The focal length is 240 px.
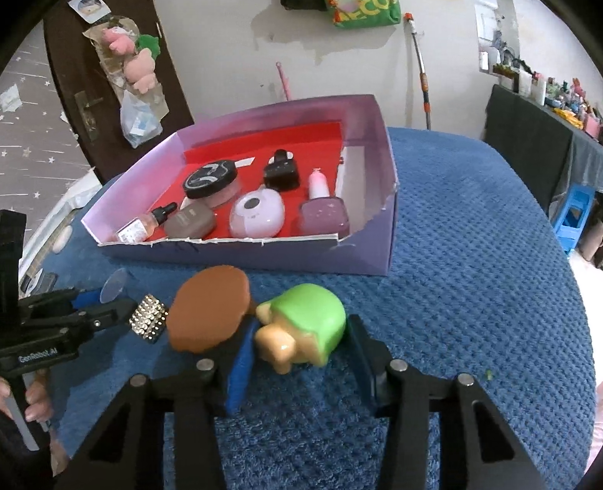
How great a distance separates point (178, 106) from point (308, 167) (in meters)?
1.42

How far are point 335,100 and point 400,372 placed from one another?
11.51 inches

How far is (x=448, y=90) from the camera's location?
0.87 m

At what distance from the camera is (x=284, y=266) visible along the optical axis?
153mm

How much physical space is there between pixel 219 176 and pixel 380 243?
0.588 feet

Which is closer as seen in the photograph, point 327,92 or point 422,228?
point 422,228

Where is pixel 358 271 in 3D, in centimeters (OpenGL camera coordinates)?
(3.6, -1.7, -14.5)

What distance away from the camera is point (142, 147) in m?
0.93

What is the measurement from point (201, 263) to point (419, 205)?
7.43 inches

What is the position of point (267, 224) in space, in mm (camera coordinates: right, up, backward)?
(-25, 15, -173)

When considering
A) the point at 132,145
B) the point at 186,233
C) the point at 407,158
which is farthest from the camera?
the point at 132,145

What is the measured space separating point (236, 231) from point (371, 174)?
0.15 m

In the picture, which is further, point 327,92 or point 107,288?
point 327,92

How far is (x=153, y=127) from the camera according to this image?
851mm

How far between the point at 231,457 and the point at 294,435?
0.127ft

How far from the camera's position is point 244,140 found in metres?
0.31

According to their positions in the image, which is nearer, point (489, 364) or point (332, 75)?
point (489, 364)

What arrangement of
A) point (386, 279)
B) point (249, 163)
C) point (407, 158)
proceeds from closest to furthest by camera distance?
point (386, 279)
point (407, 158)
point (249, 163)

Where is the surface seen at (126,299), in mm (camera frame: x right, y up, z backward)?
(-132, -39, -138)

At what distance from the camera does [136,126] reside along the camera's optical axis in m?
0.77

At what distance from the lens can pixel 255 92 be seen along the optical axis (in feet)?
3.74

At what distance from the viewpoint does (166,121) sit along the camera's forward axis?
1.07 metres

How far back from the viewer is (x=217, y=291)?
131mm
